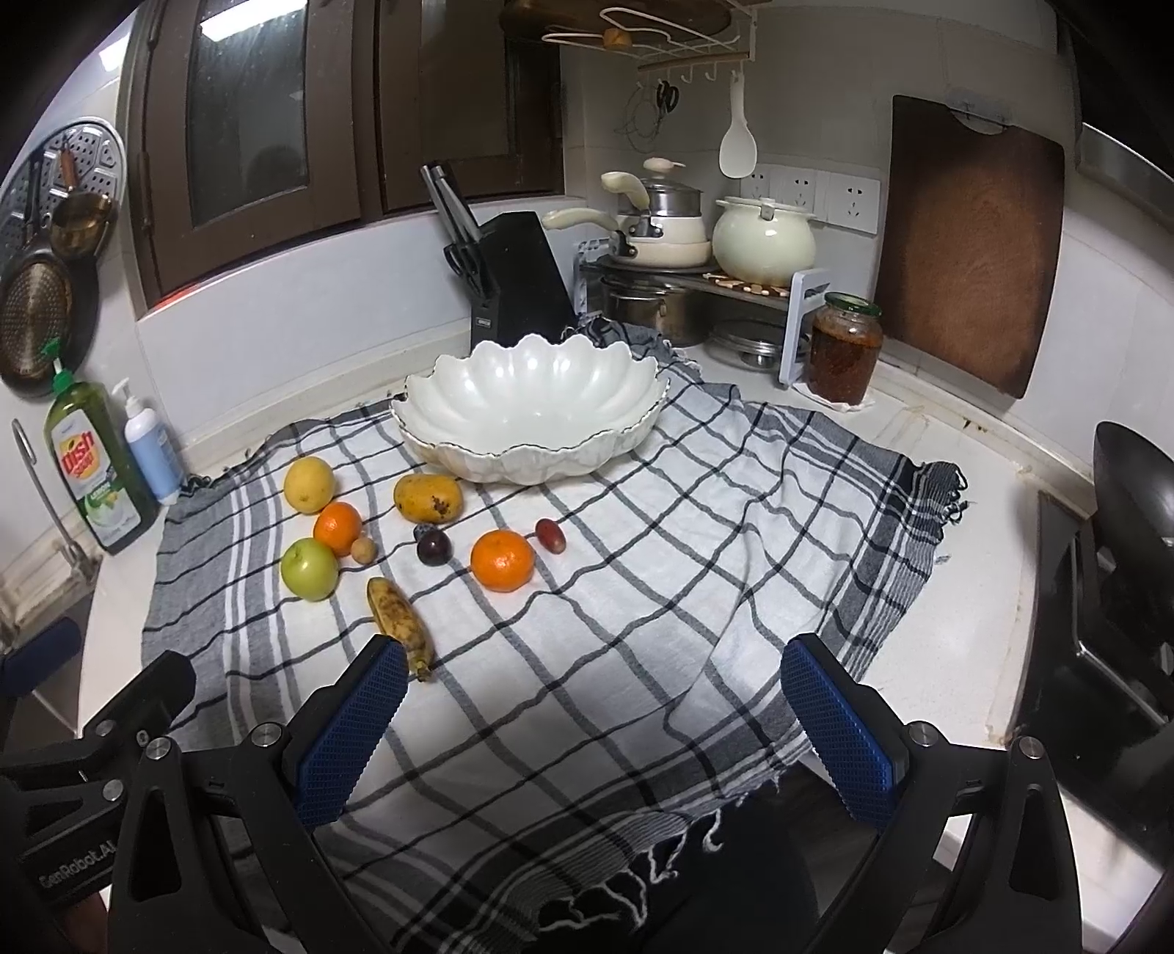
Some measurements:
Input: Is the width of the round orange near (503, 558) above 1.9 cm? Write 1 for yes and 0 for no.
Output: 1
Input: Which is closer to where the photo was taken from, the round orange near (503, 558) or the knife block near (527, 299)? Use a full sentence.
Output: When the round orange near (503, 558) and the knife block near (527, 299) are compared by distance to the camera, the closer is the round orange.
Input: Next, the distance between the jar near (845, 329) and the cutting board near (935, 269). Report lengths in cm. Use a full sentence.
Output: The real-world distance between the jar near (845, 329) and the cutting board near (935, 269) is approximately 18.8 cm.
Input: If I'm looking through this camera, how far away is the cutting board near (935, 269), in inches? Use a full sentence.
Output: The cutting board near (935, 269) lies at roughly 16.9 in from the camera.
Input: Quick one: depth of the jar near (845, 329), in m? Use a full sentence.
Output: Measured from the camera, the jar near (845, 329) is 0.494 m away.
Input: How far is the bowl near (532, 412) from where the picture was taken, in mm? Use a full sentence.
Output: The bowl near (532, 412) appears at a camera distance of 530 mm.
